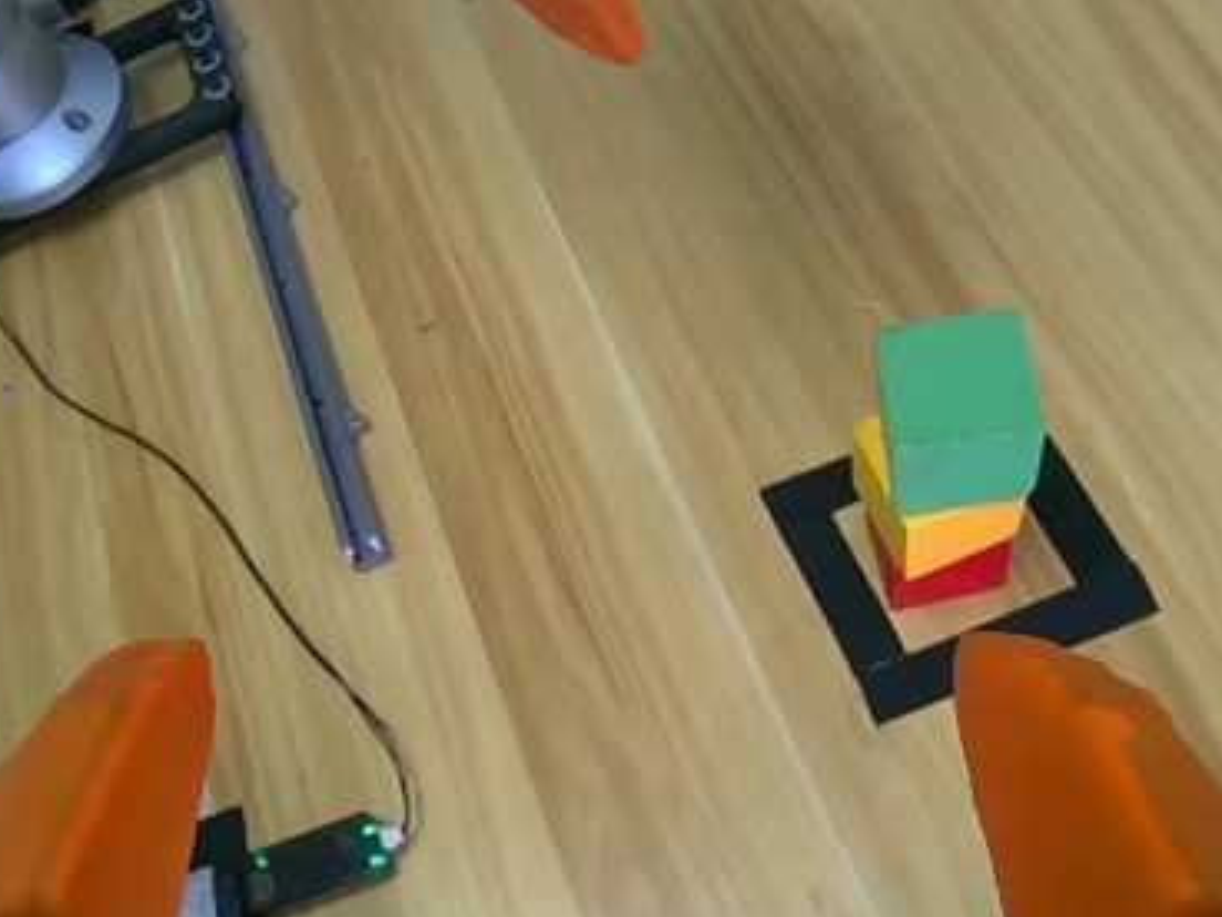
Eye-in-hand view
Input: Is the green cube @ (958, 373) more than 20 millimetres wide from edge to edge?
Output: Yes.
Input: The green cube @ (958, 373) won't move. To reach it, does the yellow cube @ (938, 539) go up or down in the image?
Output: Up.
